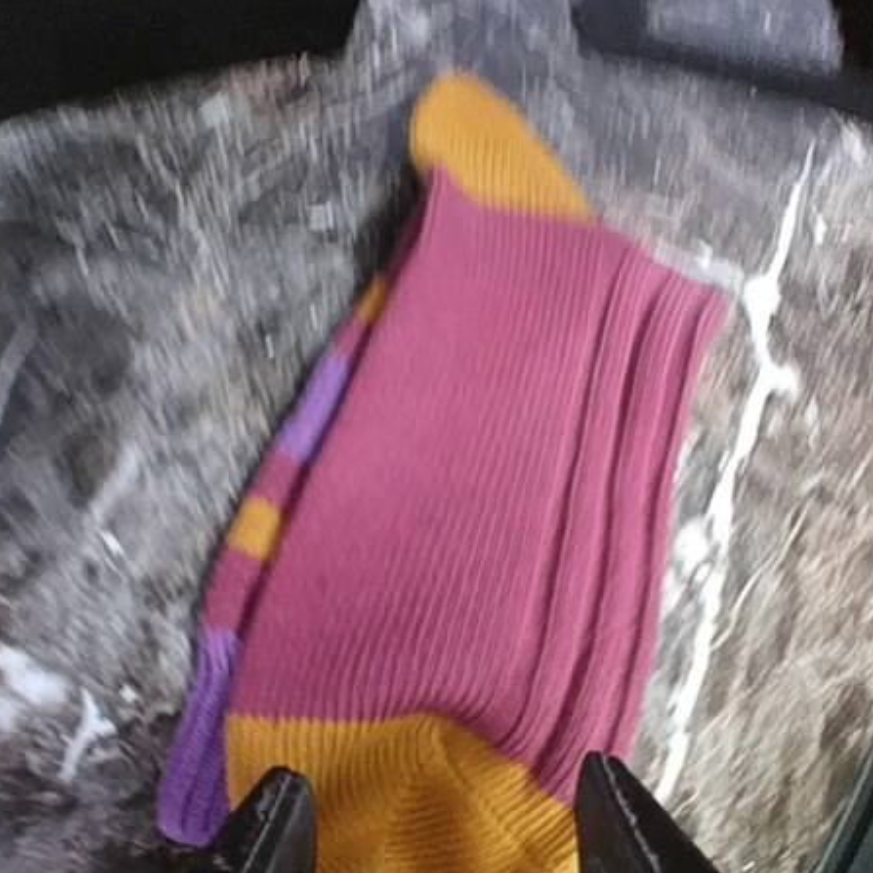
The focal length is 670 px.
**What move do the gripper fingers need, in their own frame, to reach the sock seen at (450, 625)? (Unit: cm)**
Right: 0.1 cm, up: 0.7 cm, forward: 3.1 cm

